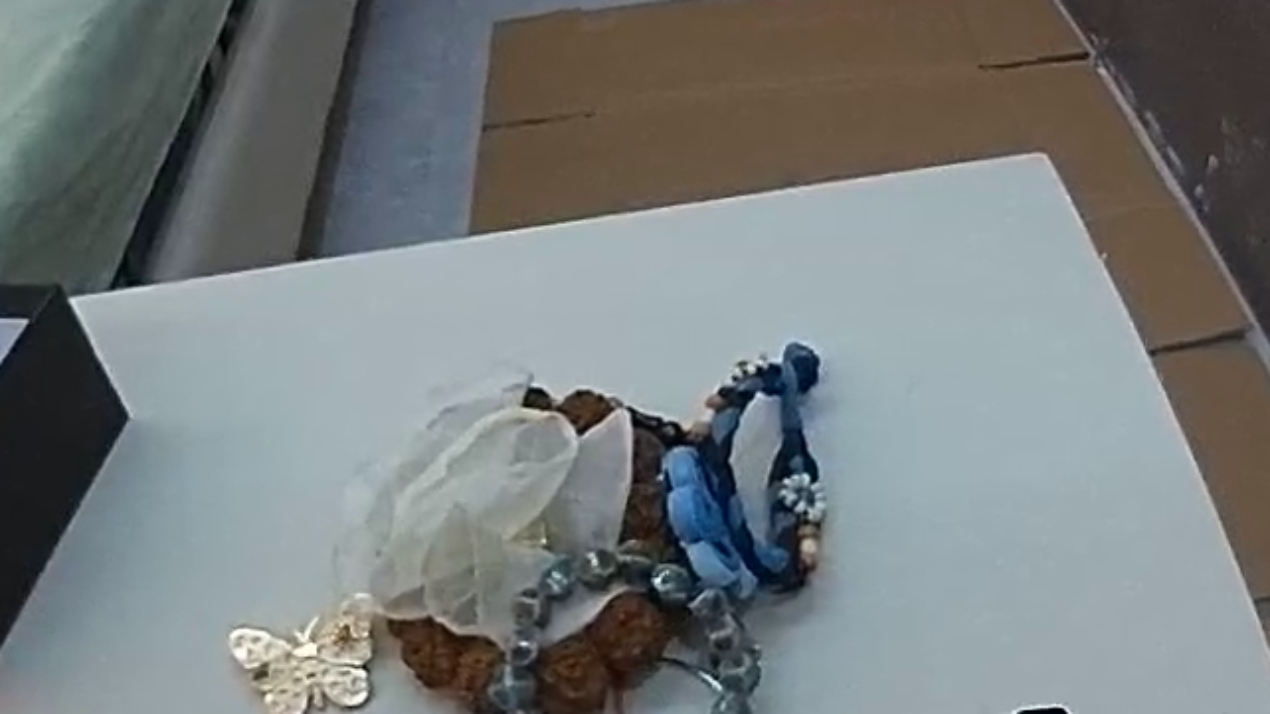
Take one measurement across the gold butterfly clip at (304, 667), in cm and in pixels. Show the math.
Actual span ≈ 3.5 cm
Edges: (248, 681), (375, 650)
Apparent span = sqrt((375 - 248)^2 + (681 - 650)^2) = 131 px
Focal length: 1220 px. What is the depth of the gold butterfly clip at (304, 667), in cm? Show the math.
Distance from the camera = focal length * actual span / apparent span = 1220 * 3.5 / 131 = 32.6 cm
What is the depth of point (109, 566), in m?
0.350
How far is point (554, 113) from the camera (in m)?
1.279
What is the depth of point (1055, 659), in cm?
25.9
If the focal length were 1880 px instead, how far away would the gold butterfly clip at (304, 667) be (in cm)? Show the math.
Distance from the camera = focal length * actual span / apparent span = 1880 * 3.5 / 131 = 50.2 cm
